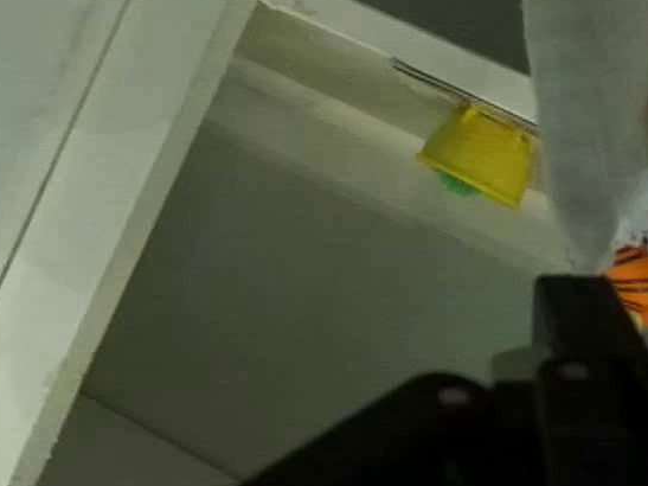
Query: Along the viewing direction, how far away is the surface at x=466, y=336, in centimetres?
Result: 76.9cm
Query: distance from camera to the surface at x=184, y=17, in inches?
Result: 15.9in
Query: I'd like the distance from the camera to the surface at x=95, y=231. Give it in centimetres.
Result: 41.5cm
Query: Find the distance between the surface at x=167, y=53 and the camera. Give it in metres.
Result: 0.406m
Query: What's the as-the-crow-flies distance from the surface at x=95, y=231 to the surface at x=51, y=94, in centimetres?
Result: 6.5cm
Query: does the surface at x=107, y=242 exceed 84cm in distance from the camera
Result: no
